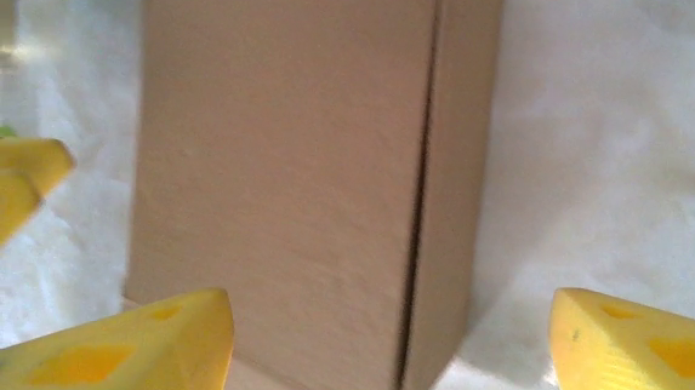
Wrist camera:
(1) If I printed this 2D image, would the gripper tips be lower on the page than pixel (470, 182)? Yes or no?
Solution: Yes.
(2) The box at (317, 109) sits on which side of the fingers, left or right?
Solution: Left, judging by the image.
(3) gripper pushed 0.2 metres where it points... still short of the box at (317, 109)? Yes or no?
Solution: No.
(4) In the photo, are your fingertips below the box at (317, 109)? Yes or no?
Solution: Yes.
